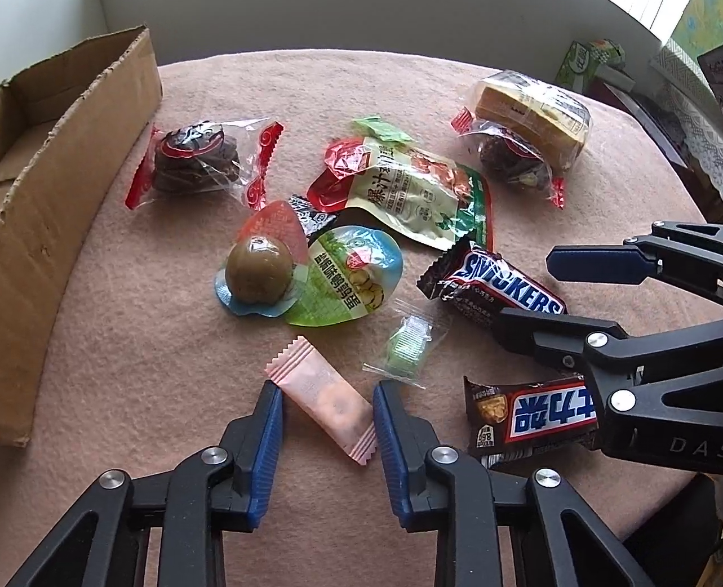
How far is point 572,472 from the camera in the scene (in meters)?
0.118

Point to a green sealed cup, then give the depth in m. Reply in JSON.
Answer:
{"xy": [353, 281], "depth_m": 0.126}

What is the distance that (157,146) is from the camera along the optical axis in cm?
13.6

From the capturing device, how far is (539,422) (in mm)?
109

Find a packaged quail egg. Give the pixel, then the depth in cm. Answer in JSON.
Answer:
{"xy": [260, 270], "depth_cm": 12.4}

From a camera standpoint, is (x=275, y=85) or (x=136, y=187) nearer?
(x=136, y=187)

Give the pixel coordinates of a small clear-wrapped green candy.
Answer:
(407, 346)

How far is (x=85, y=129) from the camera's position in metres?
0.109

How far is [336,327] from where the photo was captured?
13.4 centimetres

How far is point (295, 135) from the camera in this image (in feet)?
0.624

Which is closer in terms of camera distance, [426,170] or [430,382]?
[430,382]

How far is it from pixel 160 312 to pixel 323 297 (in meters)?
0.068

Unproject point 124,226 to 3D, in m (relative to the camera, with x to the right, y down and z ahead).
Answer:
(-0.118, -0.034, 0.142)

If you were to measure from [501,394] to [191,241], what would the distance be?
14.4 cm

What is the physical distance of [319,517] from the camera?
100mm

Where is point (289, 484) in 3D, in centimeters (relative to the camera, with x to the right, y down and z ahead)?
(-2.3, 6.5, 10.3)

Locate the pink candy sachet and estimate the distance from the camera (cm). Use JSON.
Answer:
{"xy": [331, 400], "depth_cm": 11.5}

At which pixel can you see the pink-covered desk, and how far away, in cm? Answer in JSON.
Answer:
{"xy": [122, 355], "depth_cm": 11.3}

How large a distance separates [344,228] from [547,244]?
0.122 meters

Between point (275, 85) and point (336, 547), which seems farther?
point (275, 85)

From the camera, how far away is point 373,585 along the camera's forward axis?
0.089 m

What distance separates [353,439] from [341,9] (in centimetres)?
74.4
